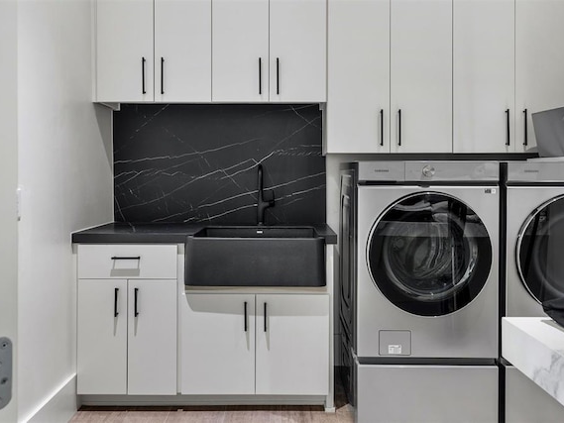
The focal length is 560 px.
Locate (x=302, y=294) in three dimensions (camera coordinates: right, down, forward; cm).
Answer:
(10, 40, 267)

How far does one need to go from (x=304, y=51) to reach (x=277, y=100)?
294mm

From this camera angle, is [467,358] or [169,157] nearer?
[467,358]

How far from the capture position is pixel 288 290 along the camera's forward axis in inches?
105

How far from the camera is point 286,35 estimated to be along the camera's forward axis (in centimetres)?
293

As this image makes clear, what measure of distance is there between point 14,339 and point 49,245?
182cm

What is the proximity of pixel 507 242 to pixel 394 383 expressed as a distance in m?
0.83

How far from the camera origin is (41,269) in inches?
90.7

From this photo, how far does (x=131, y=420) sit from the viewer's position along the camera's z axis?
8.56 feet

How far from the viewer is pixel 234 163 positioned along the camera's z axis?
3328 millimetres

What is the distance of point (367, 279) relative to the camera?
2.56 m

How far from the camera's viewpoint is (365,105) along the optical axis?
2914 mm

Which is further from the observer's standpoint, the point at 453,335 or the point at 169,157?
the point at 169,157

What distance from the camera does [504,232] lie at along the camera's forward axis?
2564mm

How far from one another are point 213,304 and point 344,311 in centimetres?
75

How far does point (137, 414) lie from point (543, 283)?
200cm

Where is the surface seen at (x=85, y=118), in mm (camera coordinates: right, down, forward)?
(-1008, -479, 2858)

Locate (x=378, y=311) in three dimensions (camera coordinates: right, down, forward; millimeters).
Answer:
(440, 458, 2568)

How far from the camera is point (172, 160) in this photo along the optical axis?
131 inches

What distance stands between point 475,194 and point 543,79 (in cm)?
86
